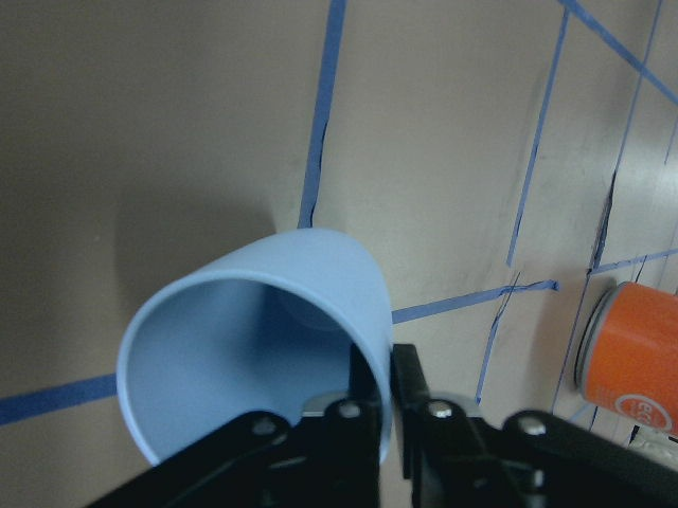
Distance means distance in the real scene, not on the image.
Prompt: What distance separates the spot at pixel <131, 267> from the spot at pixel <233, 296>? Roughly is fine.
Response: 4 centimeters

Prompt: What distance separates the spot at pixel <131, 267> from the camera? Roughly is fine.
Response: 19 centimeters

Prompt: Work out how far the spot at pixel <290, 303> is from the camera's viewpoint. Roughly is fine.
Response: 24 centimeters

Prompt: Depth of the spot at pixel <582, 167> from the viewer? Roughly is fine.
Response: 51 centimeters

